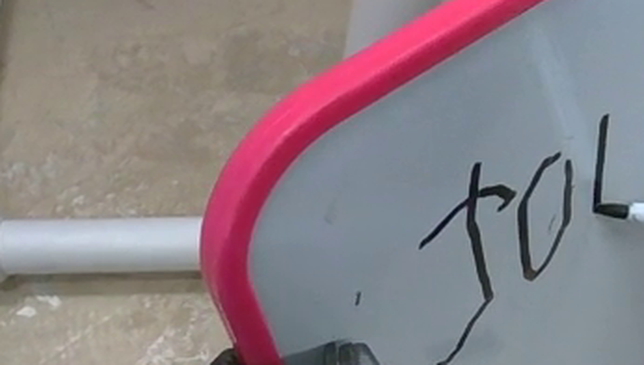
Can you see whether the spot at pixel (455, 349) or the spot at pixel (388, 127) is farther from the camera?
The spot at pixel (455, 349) is deeper.
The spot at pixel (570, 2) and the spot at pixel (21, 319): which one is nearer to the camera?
The spot at pixel (570, 2) is closer.
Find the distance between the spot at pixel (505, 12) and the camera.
I'd say 125 millimeters.
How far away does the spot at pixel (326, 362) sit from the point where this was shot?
136 millimeters, roughly.
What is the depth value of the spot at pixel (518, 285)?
It's about 171 millimeters away.
